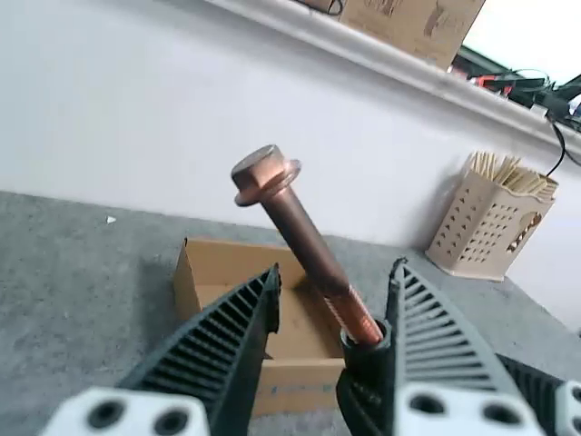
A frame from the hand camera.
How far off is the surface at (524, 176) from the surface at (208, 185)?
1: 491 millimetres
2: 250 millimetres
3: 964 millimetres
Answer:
1
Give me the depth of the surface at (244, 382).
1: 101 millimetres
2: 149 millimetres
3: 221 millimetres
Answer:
1
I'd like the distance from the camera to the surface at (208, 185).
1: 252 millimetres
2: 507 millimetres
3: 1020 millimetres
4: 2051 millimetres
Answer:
2
